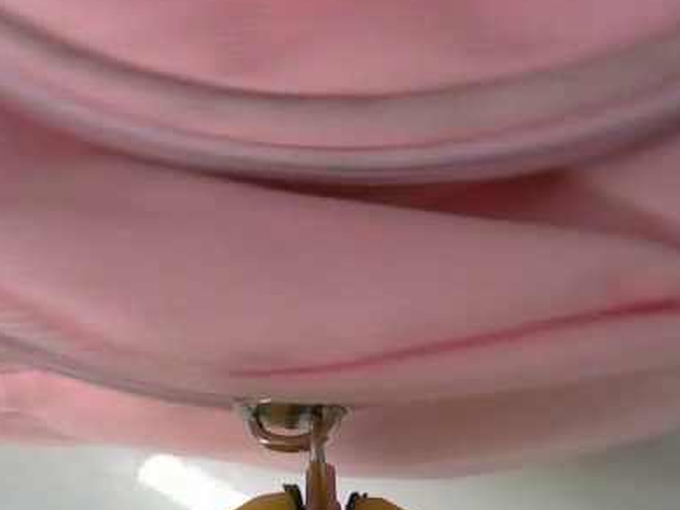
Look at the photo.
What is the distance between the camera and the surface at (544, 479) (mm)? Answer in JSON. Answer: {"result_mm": 138}
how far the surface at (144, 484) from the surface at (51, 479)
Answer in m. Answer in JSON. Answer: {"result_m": 0.027}
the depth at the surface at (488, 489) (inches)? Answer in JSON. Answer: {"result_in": 5.5}
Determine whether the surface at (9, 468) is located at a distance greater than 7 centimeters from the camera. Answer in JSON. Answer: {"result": true}
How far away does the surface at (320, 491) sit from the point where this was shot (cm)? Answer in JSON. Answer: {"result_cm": 8.3}
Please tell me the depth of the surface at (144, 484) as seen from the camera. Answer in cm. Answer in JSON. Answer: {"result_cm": 16.2}
